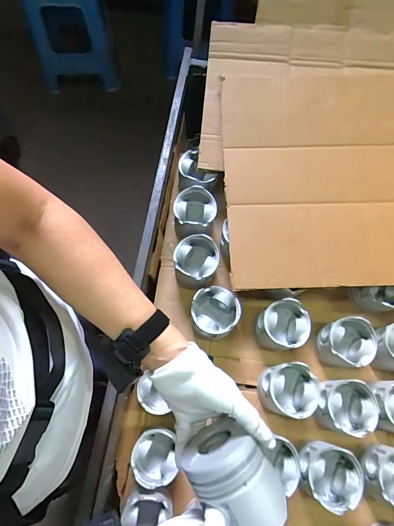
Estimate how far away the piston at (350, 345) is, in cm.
64.7
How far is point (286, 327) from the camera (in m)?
0.600
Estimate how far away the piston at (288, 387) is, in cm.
60.5
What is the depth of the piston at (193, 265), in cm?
68.0
